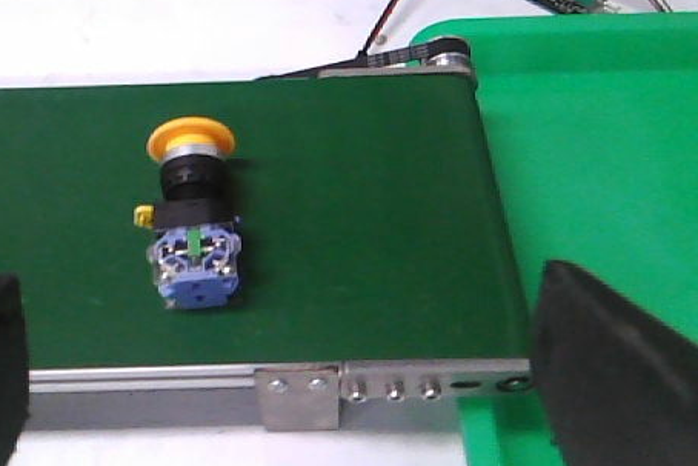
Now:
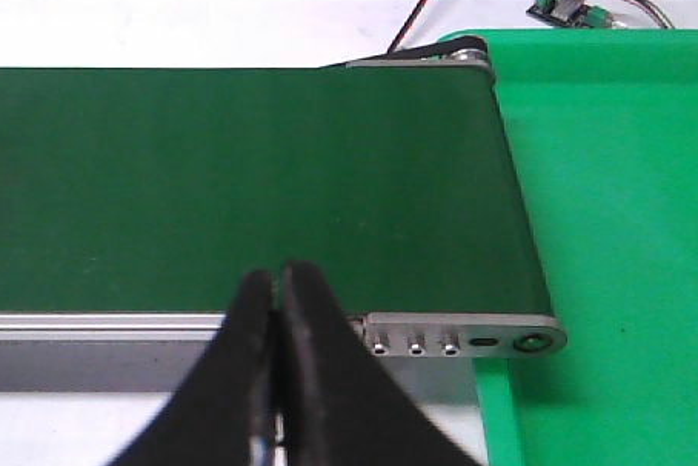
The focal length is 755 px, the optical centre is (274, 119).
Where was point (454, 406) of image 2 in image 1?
[439, 435]
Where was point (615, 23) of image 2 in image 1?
[607, 3]
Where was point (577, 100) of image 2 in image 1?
[566, 91]
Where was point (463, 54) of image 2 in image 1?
[443, 59]
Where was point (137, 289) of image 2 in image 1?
[96, 344]
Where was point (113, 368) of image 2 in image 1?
[77, 417]
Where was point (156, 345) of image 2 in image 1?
[119, 399]
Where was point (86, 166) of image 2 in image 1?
[40, 201]
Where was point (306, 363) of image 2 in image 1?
on the gripper
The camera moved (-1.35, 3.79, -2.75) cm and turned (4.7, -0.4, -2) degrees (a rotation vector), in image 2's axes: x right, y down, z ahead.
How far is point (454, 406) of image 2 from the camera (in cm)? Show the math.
Same point in image 1: (439, 435)
Lens distortion: small
Corrected for the turn = (439, 435) rotated by (-4.7, 0.4, 2) degrees = (438, 517)
Parallax in y = 517 - 406 = 111 px
Pixels from centre = 517 - 119 = 398 px
Depth = (focal length * move down - pixels from centre * move ahead) / parallax = (755 * 3.79 - 398 * (-2.75)) / 111 = (2861.45 - (-1094.5)) / 111 = 3955.95 / 111 = 35.6 cm
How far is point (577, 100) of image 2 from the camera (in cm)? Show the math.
Same point in image 1: (566, 91)
Lens distortion: small
Corrected for the turn = (566, 91) rotated by (-4.7, 0.4, 2) degrees = (572, 163)
Parallax in y = 163 - 100 = 63 px
Pixels from centre = 163 - 119 = 44 px
Depth = (focal length * move down - pixels from centre * move ahead) / parallax = (755 * 3.79 - 44 * (-2.75)) / 63 = (2861.45 - (-121)) / 63 = 2982.45 / 63 = 47.3 cm
